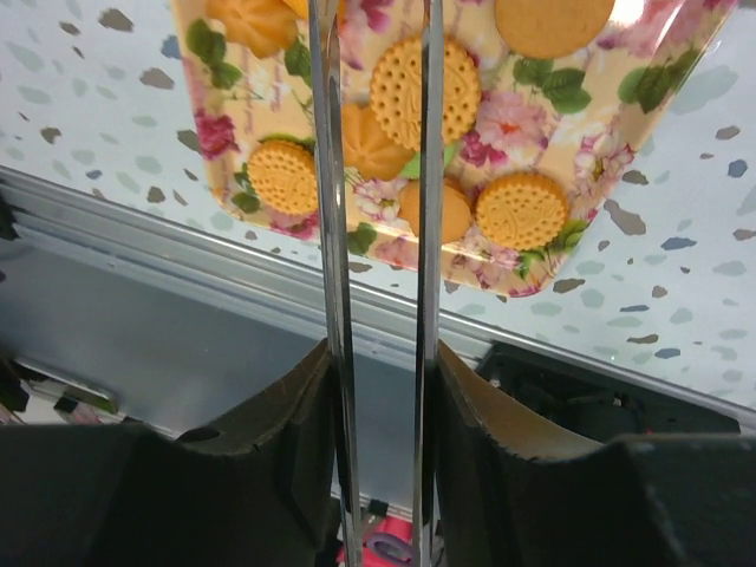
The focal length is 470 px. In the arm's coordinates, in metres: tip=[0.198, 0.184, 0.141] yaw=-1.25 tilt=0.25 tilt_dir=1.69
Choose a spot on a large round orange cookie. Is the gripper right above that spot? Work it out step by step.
Large round orange cookie: pixel (395, 82)
Spot straight below the gripper: (445, 150)
Offset right in the image ≈ -0.022 m
Offset up in the image ≈ 0.038 m
Image right, in the arm's axes = (cos(yaw), sin(yaw)) = (cos(-1.25), sin(-1.25)) = (0.315, -0.949)
Image up, in the arm's axes = (-sin(yaw), cos(yaw)) = (0.949, 0.315)
Move = offset right × image right + offset up × image up = -0.022 × (0.315, -0.949) + 0.038 × (0.949, 0.315) = (0.029, 0.033) m
Target = tip + move = (0.198, 0.184) + (0.029, 0.033) = (0.227, 0.217) m
Distance to move = √(0.029² + 0.033²) = 0.044 m
Lined up (within 0.02 m)? 0.044 ≥ 0.02, so no
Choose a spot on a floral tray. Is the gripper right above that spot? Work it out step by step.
Floral tray: pixel (571, 118)
Spot straight below the gripper: (445, 150)
Offset right in the image ≈ 0.054 m
Offset up in the image ≈ 0.021 m
Image right, in the arm's axes = (cos(yaw), sin(yaw)) = (cos(-1.25), sin(-1.25)) = (0.315, -0.949)
Image up, in the arm's axes = (-sin(yaw), cos(yaw)) = (0.949, 0.315)
Move = offset right × image right + offset up × image up = 0.054 × (0.315, -0.949) + 0.021 × (0.949, 0.315) = (0.037, -0.045) m
Target = tip + move = (0.198, 0.184) + (0.037, -0.045) = (0.235, 0.139) m
Distance to move = √(0.037² + (-0.045)²) = 0.058 m
Lined up (within 0.02 m)? 0.058 ≥ 0.02, so no
